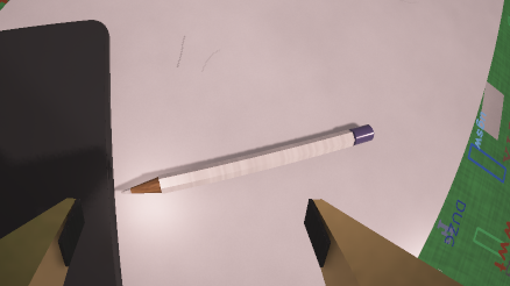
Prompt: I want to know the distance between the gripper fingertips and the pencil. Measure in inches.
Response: 3 in.

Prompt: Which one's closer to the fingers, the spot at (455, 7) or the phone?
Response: The phone.

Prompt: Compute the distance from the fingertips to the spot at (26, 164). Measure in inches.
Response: 4 in.

